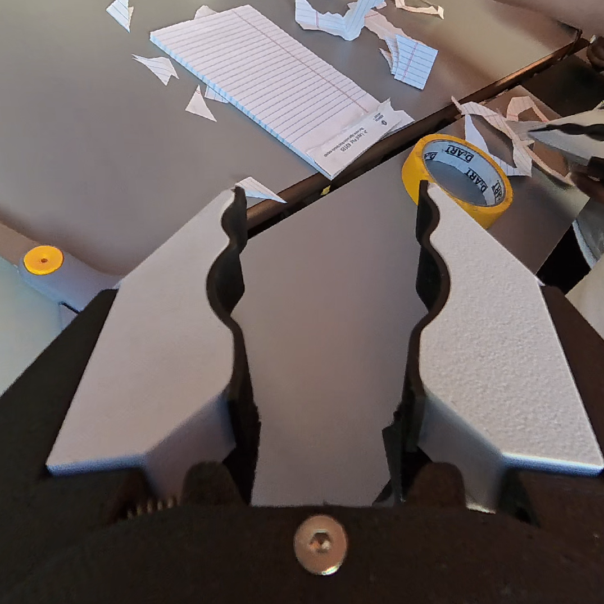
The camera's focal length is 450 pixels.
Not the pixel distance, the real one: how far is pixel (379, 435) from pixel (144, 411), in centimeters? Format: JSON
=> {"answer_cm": 20.6}
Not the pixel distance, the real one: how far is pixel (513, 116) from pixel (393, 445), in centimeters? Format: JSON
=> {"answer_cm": 41.1}
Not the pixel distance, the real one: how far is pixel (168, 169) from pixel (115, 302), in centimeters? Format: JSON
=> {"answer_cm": 23.9}
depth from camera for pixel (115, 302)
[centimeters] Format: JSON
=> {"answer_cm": 9.3}
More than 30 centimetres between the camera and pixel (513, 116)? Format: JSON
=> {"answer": true}
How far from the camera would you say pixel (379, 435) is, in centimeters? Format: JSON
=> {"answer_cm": 26.1}
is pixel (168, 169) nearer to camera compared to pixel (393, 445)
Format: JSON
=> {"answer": false}
